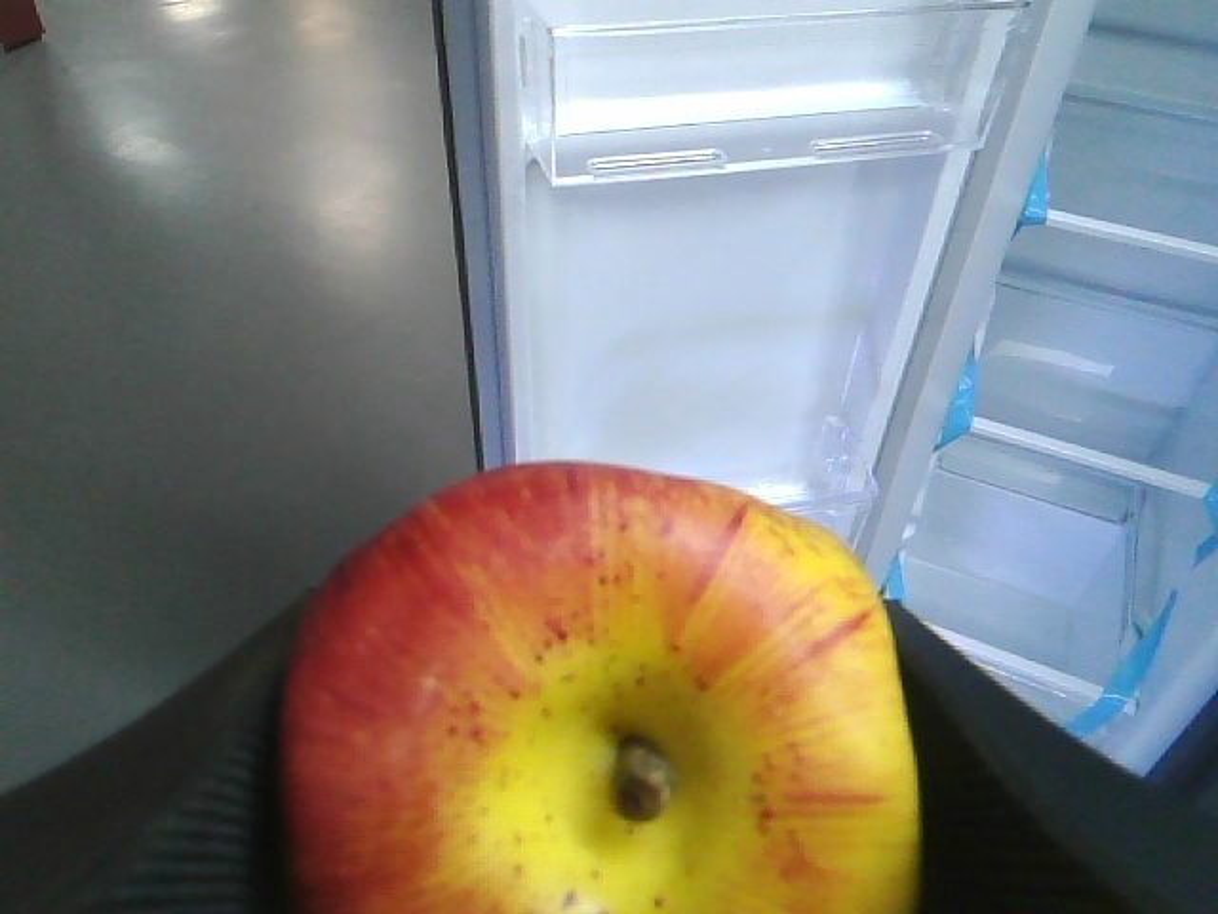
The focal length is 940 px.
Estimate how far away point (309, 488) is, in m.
1.806
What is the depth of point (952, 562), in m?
1.370
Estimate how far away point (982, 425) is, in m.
1.036
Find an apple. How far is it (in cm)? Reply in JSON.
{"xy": [590, 690], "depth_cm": 9.0}
